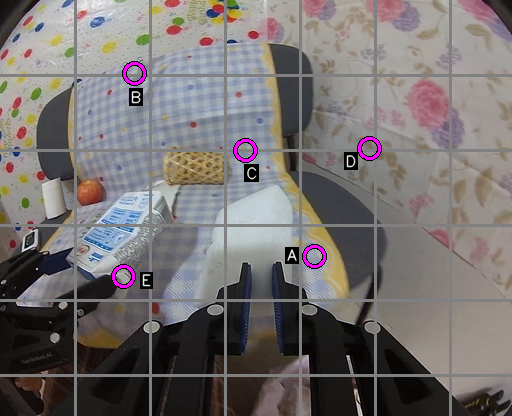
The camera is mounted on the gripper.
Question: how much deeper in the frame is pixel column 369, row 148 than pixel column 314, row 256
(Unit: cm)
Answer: around 21.3 centimeters

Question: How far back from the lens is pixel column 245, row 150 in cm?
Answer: around 50.6 centimeters

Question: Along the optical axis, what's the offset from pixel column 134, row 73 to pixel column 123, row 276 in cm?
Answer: around -23.5 centimeters

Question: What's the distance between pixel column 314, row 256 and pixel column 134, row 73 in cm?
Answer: around 55.6 centimeters

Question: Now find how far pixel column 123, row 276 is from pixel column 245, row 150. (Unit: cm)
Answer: around 43.0 centimeters

